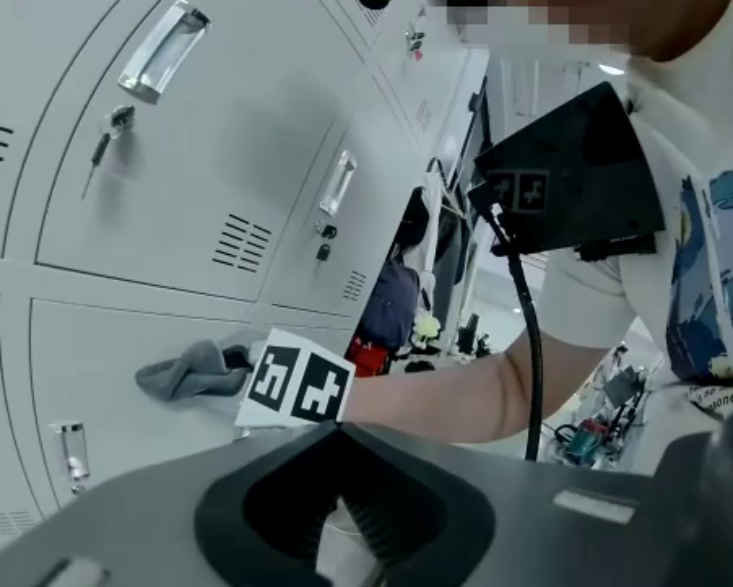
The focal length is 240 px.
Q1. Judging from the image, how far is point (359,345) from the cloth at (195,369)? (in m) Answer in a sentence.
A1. The actual distance between point (359,345) and the cloth at (195,369) is close to 0.813 meters.

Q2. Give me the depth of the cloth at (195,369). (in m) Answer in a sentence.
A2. Looking through the camera, the cloth at (195,369) is about 0.230 meters away.

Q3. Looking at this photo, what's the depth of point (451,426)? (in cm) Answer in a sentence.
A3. The camera sees point (451,426) at a depth of 24.8 centimeters.

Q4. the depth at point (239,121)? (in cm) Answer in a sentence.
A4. From the lens, point (239,121) is about 21.5 centimeters away.

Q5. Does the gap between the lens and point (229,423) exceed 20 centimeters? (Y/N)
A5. Y.

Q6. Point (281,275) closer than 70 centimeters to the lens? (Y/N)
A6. Y.

